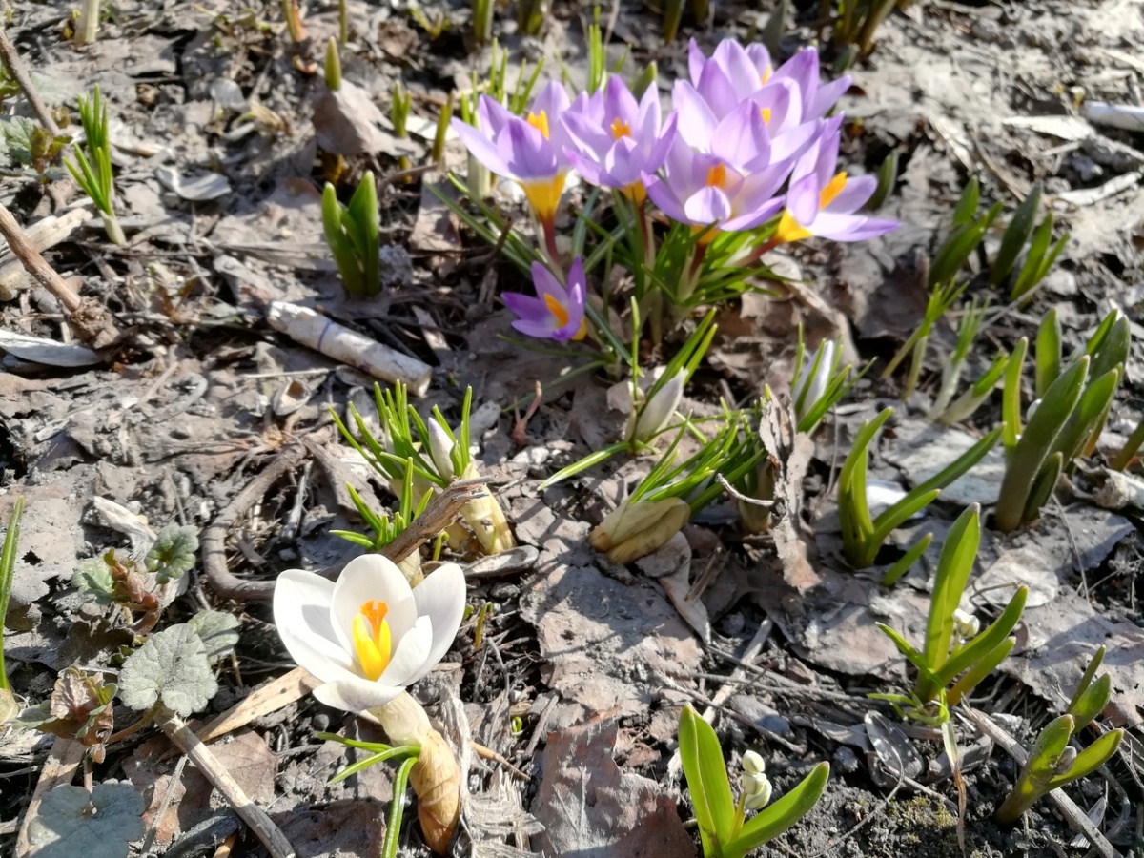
the purple crocus flower seen at [754, 85] range from camera: 34.4 cm.
measured depth of the cluster of purple crocuses seen at [680, 162]: 32.1 cm.
the green shoot emerging from soil seen at [953, 631] distance from lens: 29.9 cm.
camera-nearest of the narrow green leaf seen at [1037, 444] and the spot at pixel [218, 730]: The spot at pixel [218, 730].
